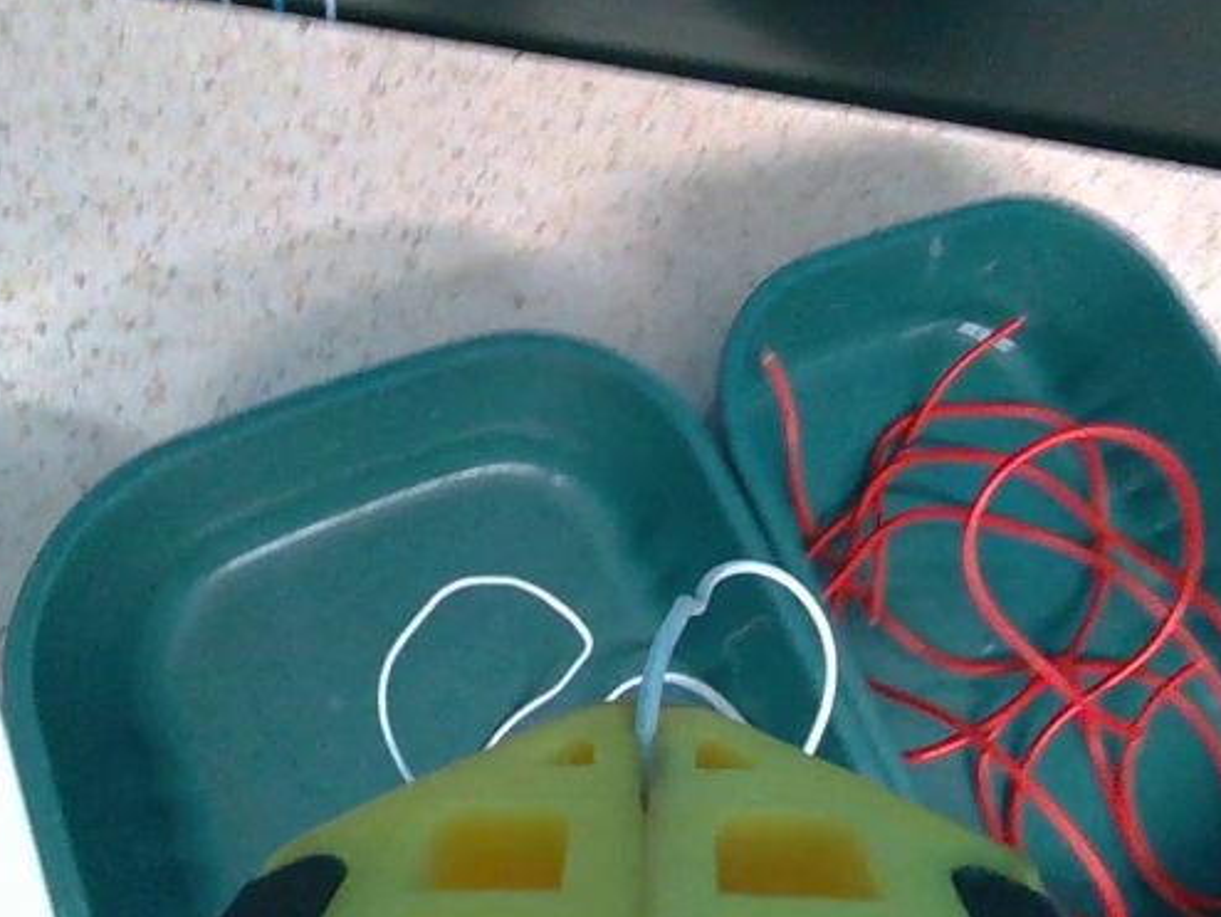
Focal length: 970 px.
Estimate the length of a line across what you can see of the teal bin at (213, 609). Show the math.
Actual span ≈ 16.2 cm
Edges: (29, 804), (661, 384)
Span in the image = √((661 - 29)² + (804 - 384)²) = 759 px
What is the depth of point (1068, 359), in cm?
33.6
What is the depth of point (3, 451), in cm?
26.9
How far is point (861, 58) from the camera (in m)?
0.371
